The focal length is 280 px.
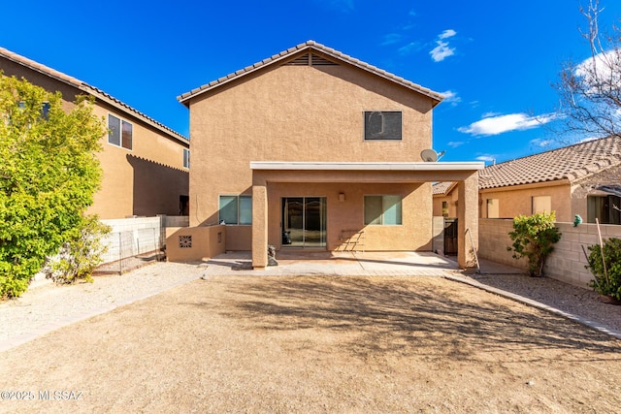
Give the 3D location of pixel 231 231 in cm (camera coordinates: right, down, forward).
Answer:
(-373, 114, 1340)

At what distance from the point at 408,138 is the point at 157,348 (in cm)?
1246

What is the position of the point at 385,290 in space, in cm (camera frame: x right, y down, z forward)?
(198, 220, 750)

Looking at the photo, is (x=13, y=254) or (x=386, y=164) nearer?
(x=13, y=254)

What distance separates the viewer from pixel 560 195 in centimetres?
1120

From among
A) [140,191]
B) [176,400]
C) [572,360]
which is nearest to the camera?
[176,400]

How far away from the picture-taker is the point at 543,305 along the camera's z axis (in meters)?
6.14

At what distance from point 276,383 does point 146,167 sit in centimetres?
1487

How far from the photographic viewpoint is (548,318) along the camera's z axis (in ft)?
18.2

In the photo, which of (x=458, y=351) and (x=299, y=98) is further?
(x=299, y=98)

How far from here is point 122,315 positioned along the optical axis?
567 centimetres

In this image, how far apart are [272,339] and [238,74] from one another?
40.2 feet

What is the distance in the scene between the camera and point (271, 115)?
13.4 meters

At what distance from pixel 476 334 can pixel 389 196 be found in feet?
29.4

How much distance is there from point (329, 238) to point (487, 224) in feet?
21.5

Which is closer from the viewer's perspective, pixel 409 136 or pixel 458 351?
pixel 458 351

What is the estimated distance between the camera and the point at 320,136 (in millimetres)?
13312

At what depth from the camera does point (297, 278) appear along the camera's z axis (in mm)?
8766

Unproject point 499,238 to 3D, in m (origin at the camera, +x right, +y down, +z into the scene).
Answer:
(7.15, 1.18, 10.77)

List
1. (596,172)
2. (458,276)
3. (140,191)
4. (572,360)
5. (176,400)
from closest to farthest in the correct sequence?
(176,400) → (572,360) → (458,276) → (596,172) → (140,191)

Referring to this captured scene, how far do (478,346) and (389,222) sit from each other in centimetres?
915

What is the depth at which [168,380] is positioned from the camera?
11.4ft

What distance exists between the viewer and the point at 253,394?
3232 mm
